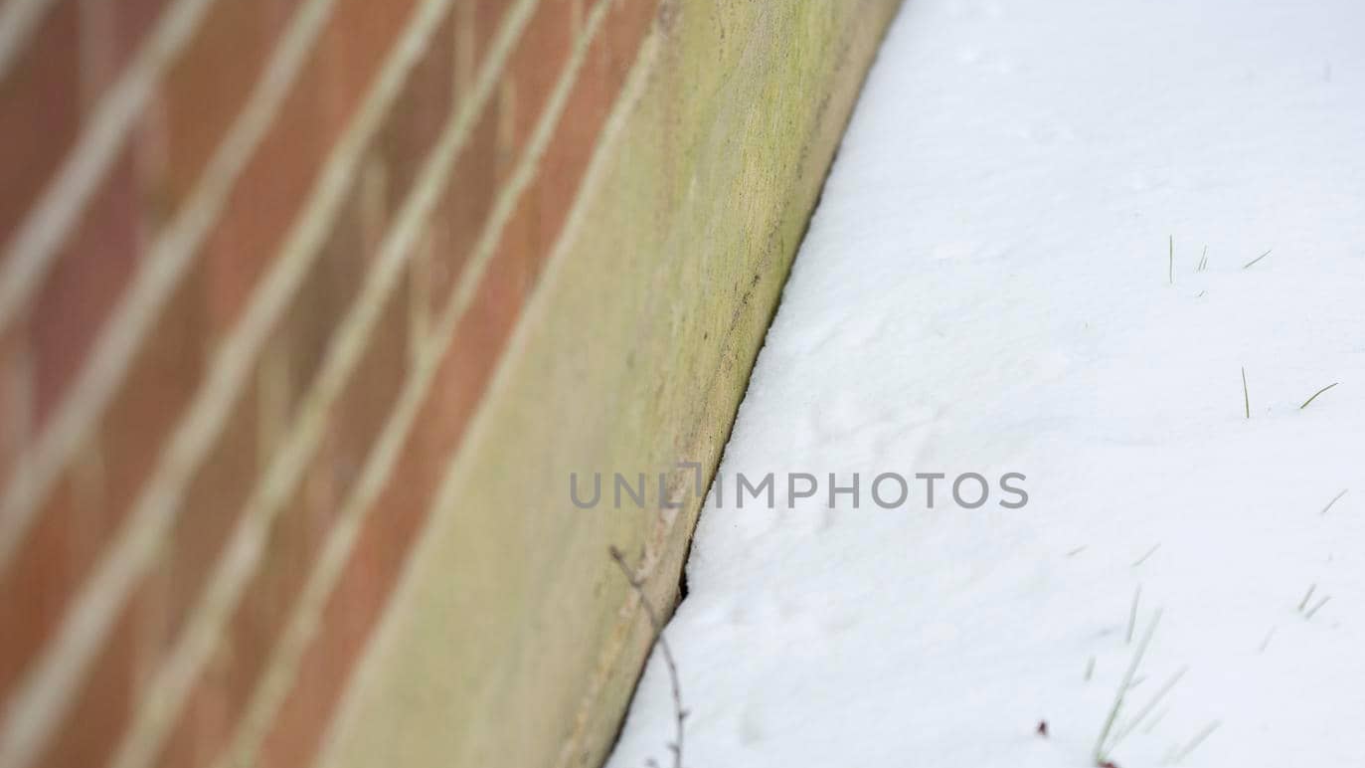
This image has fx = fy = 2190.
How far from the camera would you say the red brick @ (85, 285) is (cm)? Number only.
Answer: 98.7
